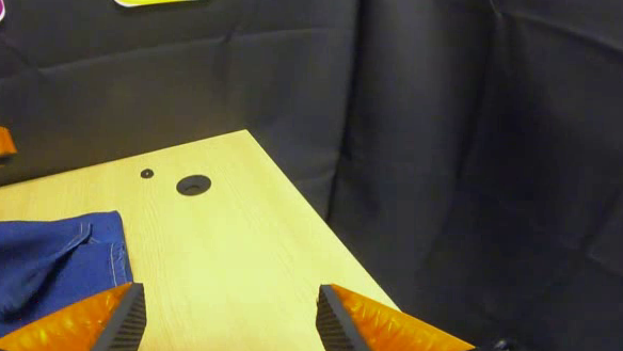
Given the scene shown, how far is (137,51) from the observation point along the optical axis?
1.377ft

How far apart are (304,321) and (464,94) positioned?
46.1cm

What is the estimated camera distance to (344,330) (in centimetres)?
11.3

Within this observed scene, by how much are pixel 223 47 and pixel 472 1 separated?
0.42m

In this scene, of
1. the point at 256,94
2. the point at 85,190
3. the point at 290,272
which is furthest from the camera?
the point at 256,94

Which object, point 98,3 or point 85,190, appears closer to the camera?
point 98,3

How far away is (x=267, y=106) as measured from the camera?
0.62 m

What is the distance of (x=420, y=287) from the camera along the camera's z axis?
2.450 ft

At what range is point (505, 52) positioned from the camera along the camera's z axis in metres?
0.45

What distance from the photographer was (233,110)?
58.9cm

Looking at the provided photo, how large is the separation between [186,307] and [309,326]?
12.8 cm

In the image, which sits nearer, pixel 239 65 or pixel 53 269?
pixel 53 269

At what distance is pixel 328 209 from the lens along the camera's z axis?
831mm

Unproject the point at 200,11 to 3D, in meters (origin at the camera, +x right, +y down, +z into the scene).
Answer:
(-0.153, -0.275, 0.429)

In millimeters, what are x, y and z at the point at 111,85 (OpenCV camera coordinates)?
(-298, -154, 434)

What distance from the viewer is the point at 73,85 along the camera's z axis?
396 mm

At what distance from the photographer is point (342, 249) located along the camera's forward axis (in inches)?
15.25

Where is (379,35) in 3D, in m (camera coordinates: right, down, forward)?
(0.134, -0.276, 0.560)

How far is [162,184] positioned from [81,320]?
0.43 metres

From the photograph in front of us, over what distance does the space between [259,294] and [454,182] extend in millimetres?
436

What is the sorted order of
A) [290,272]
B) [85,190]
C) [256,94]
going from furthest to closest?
[256,94] → [85,190] → [290,272]

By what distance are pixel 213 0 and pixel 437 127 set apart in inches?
17.36

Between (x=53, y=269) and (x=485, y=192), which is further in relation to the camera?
(x=485, y=192)
